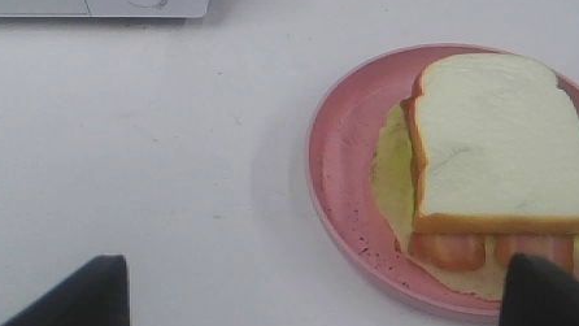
The sandwich at pixel 505,159 lies ahead of the gripper tips, along the gripper axis, by 25 centimetres.
The round pink plate at pixel 344,152 has a depth from the camera of 45 centimetres.
